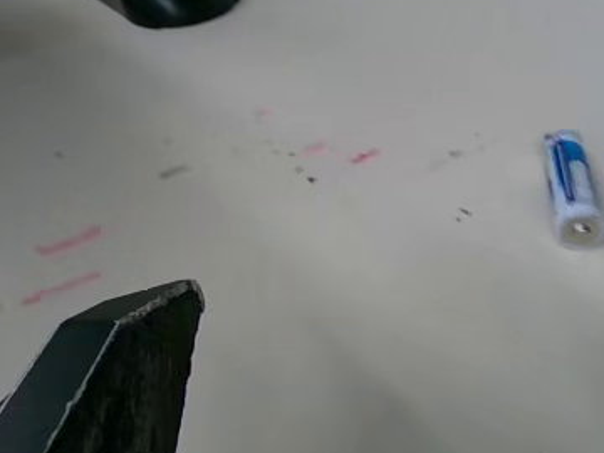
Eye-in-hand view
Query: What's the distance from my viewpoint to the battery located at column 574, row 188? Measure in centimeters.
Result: 19
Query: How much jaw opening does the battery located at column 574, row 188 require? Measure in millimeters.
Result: 12
